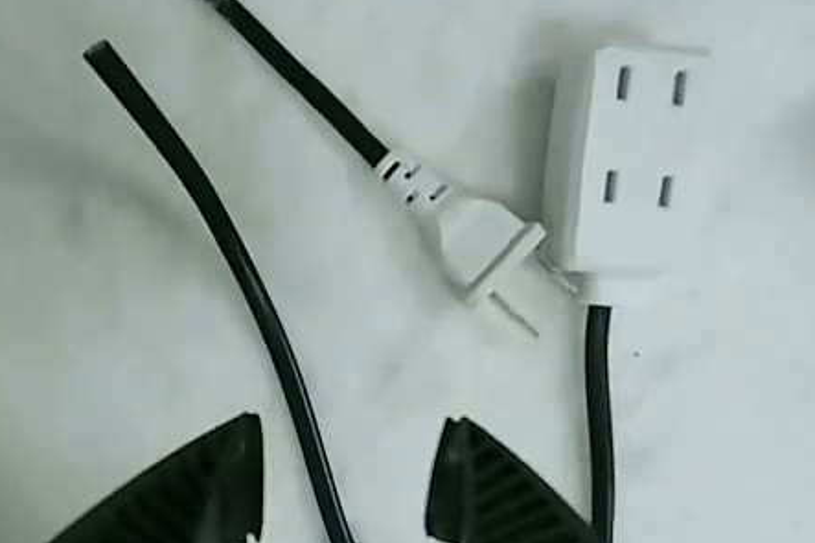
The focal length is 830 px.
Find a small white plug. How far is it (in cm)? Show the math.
Pixel: (477, 238)
Endpoints: (445, 273), (483, 197)
Span in pixels = sqrt((483 - 445)^2 + (273 - 197)^2) = 85 px
Actual span ≈ 2.0 cm
Depth = focal length * actual span / span in pixels = 830 * 2.0 / 85 = 19.5 cm
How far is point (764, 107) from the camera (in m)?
0.210
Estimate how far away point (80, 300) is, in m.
0.203
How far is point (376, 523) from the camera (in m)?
0.208
